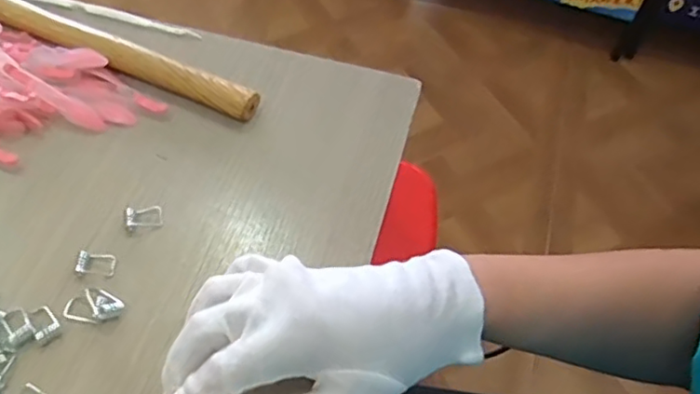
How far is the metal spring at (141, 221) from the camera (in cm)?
36.7
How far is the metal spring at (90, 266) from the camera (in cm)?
35.2
